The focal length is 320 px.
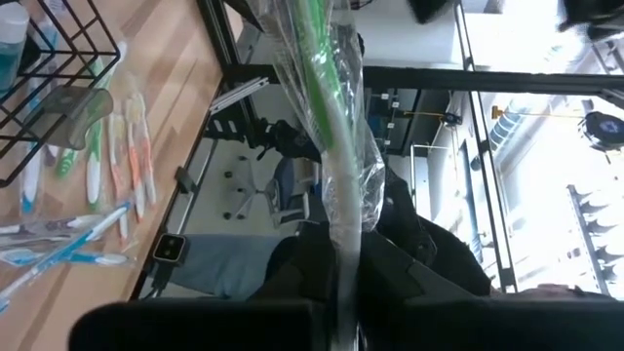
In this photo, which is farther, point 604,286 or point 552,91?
point 604,286

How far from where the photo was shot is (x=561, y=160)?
8.687ft

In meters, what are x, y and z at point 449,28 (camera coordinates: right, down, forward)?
(1.736, -1.914, 4.007)

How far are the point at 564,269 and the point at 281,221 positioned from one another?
89.25 inches

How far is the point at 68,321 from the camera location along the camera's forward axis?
0.369 m

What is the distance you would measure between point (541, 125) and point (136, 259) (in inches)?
148.00

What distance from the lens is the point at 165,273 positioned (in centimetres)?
51.5

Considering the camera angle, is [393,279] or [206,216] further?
[206,216]

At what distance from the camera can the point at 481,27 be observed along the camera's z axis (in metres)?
3.654

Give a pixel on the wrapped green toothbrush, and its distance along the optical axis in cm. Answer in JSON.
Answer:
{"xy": [343, 278], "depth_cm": 8.0}

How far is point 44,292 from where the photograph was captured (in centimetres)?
33.5

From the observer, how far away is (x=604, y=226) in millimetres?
1960

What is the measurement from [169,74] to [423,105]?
4828 millimetres

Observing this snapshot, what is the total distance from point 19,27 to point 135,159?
0.849 ft

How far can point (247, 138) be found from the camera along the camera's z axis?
36.62 inches

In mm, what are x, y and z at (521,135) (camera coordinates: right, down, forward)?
(2236, -470, 3385)

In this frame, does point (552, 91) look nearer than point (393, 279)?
No

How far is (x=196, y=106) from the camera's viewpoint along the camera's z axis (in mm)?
628
